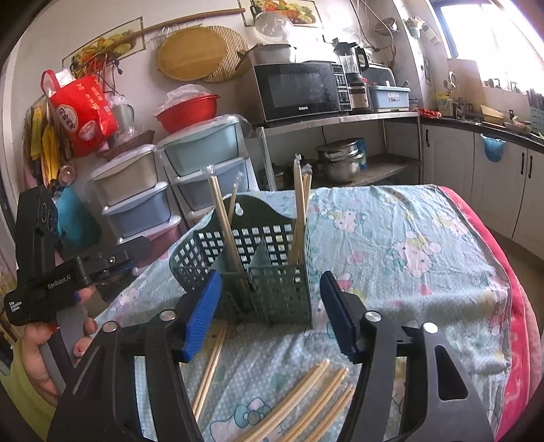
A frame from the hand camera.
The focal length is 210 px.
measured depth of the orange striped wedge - Not in frame.
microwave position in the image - (x=299, y=90)
